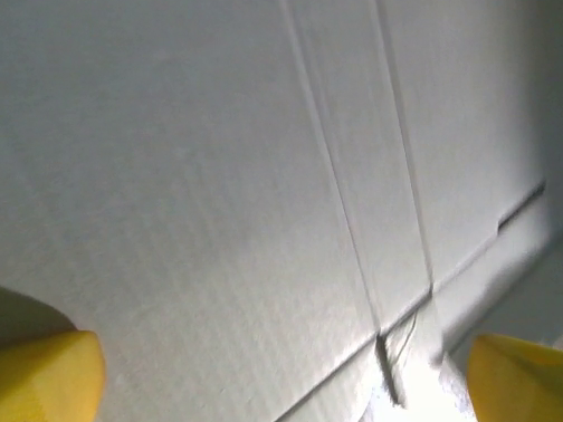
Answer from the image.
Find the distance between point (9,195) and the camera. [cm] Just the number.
7.9
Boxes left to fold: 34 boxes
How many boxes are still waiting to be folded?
34 boxes
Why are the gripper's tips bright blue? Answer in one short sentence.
The gripper's tips are yellow, not blue.
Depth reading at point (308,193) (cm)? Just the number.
12.1
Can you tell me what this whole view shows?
A pale grey surface that looks like cardboard fills most of the view, with creases and a dark seam running across it. Yellow gripper tips show at the lower corners, and there is a bright patch near the bottom right.
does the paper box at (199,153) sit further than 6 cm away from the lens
yes
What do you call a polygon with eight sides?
An octagon
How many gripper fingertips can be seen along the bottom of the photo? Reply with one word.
Two
